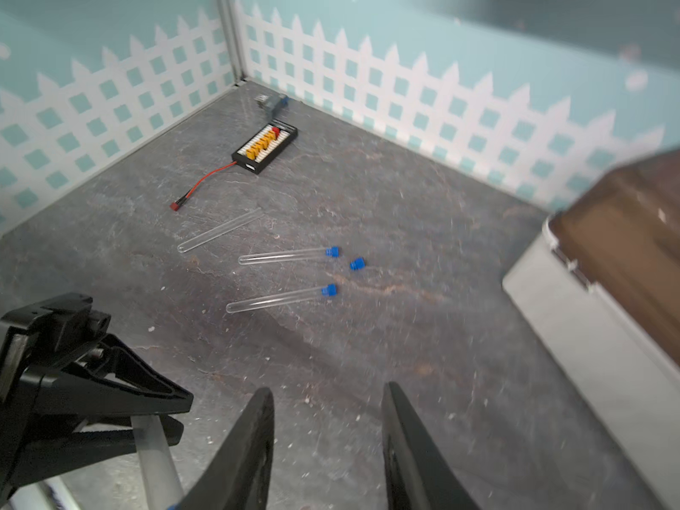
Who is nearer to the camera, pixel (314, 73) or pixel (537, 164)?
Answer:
Pixel (537, 164).
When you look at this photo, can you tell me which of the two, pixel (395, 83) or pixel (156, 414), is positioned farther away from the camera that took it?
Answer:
Pixel (395, 83).
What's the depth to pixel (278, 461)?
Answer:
32.7 centimetres.
